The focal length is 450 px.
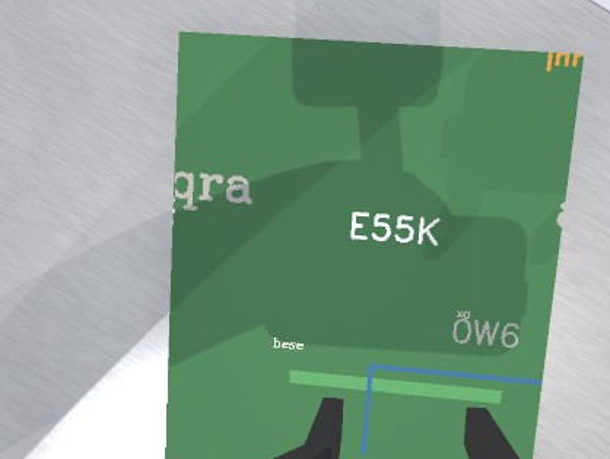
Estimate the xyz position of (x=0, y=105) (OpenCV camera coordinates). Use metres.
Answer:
(-0.137, -0.055, 0.222)

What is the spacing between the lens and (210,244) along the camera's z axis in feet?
0.66

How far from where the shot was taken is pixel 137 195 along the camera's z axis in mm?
215

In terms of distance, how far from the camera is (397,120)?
0.18 meters

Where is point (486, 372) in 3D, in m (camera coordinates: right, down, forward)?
(0.078, 0.061, 0.185)

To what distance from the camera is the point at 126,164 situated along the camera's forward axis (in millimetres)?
215

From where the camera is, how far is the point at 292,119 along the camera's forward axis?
0.629 feet

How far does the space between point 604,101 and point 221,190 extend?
16.5 centimetres

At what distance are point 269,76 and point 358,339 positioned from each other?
11.6cm

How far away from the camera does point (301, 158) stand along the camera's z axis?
0.630 ft

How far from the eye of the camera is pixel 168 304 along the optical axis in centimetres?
21.6

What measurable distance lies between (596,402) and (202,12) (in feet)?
0.80

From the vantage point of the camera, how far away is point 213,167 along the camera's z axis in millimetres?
198
